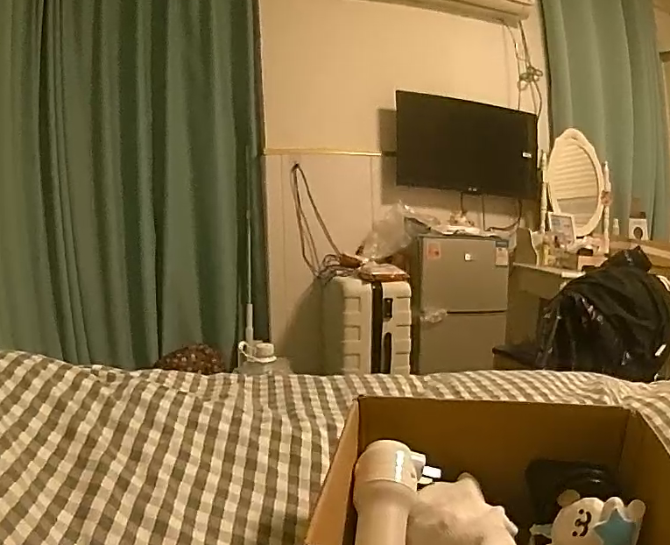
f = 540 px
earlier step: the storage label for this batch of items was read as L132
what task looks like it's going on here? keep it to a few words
packing or unpacking a box
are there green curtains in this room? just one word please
yes
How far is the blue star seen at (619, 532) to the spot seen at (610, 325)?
My estimate is 1.26 metres.
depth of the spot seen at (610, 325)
1.38 metres.
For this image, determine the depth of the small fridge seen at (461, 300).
About 2.11 metres.
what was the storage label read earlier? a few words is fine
it was L132
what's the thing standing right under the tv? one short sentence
it's a small grey two-door fridge.
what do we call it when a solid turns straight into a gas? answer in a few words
it's called sublimation
